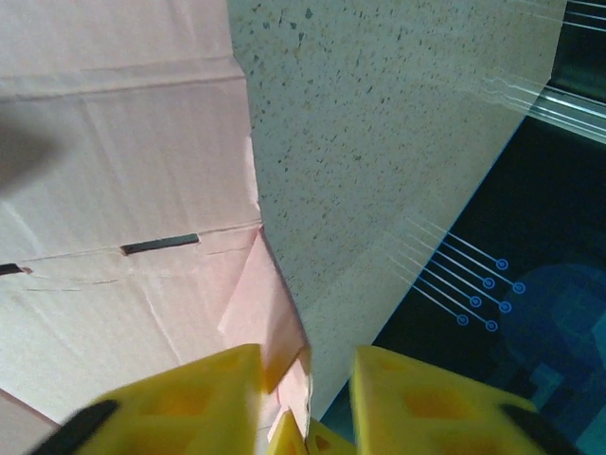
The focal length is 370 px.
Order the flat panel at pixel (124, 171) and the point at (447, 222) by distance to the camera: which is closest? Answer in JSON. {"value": "flat panel at pixel (124, 171)"}
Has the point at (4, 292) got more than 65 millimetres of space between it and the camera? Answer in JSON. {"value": true}
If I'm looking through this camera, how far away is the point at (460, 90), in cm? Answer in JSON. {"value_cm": 31.3}
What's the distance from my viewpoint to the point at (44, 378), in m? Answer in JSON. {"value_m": 0.143}
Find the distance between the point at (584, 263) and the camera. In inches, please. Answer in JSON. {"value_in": 21.3}
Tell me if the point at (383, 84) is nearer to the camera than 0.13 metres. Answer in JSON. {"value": false}
